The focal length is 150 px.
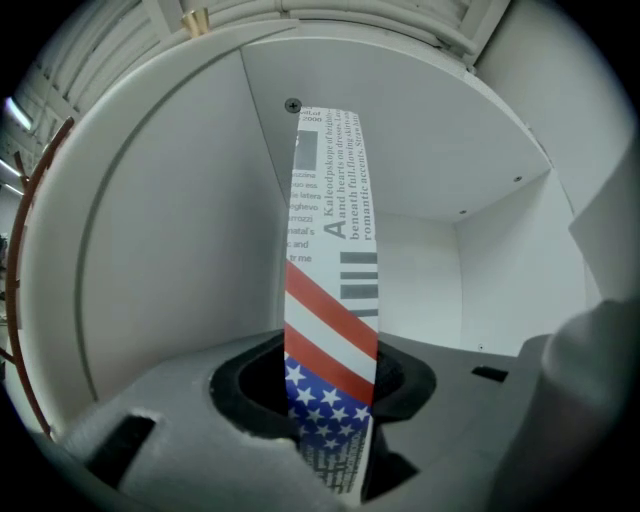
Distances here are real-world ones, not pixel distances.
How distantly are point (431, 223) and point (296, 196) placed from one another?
1.028 feet

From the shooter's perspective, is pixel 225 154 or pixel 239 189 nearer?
pixel 225 154

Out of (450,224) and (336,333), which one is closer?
(336,333)

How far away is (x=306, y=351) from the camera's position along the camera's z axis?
2.38 inches

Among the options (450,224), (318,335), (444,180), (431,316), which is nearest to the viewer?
(318,335)

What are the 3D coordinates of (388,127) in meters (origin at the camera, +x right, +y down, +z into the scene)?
(0.062, -0.117, 0.106)

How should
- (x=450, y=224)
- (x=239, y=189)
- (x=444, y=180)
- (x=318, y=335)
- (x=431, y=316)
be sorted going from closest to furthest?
(x=318, y=335)
(x=239, y=189)
(x=444, y=180)
(x=431, y=316)
(x=450, y=224)

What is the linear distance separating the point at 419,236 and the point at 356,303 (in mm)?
270

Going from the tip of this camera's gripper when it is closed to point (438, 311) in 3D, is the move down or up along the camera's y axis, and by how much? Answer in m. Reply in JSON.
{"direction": "down", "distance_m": 0.054}

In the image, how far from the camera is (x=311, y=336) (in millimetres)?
62

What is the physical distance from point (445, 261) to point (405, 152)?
0.24 metres

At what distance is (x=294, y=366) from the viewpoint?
0.06 m

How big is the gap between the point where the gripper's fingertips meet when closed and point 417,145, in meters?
0.19

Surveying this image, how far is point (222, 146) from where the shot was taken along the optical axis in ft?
0.24

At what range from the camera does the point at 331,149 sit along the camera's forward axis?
8.1cm

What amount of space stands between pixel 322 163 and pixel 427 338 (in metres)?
0.32

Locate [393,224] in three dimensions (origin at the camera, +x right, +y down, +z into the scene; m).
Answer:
(0.137, -0.058, 0.262)

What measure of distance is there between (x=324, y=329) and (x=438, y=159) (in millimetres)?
205

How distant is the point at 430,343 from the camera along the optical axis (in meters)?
0.22

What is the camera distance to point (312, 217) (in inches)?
2.80

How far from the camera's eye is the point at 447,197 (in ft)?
0.62

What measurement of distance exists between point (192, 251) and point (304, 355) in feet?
0.24

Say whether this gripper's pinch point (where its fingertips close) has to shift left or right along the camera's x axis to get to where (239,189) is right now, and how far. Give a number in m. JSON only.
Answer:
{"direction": "left", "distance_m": 0.068}

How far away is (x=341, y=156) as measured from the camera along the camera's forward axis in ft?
0.26

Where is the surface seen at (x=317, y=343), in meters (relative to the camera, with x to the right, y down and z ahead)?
(-0.001, 0.039, 0.061)

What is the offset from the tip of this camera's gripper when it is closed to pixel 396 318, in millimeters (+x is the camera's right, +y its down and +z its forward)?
(123, 55, 121)
